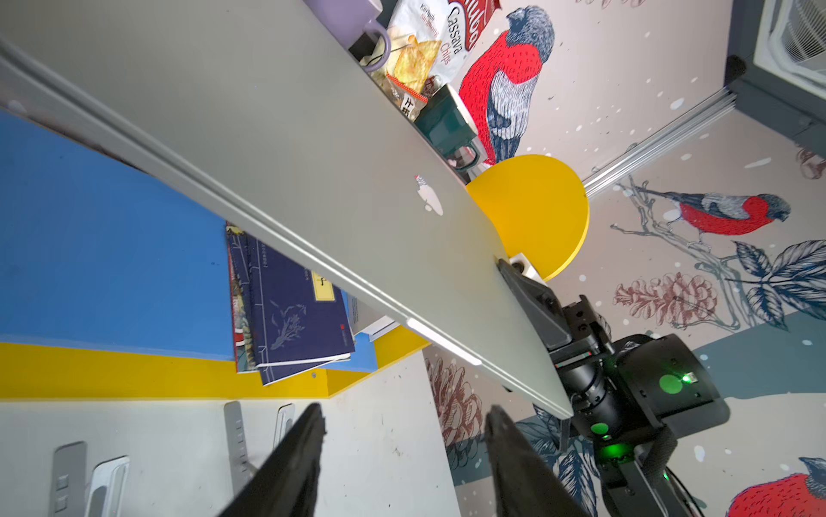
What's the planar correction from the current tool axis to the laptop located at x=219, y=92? 0.058 m left / 0.089 m up
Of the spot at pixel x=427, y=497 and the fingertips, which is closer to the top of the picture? the fingertips
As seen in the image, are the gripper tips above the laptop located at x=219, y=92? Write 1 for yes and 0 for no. 0
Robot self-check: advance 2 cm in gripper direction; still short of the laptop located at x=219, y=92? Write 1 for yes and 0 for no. 1
